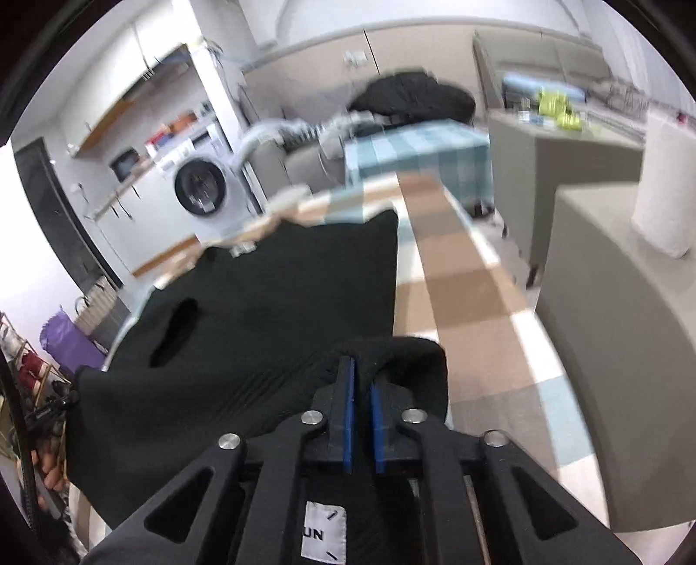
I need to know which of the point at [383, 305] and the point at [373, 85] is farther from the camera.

point at [373, 85]

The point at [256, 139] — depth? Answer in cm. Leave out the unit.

134.6

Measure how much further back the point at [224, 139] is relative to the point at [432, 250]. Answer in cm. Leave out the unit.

121.6

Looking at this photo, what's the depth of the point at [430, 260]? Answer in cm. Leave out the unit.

28.0

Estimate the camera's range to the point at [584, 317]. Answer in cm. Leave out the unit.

21.9

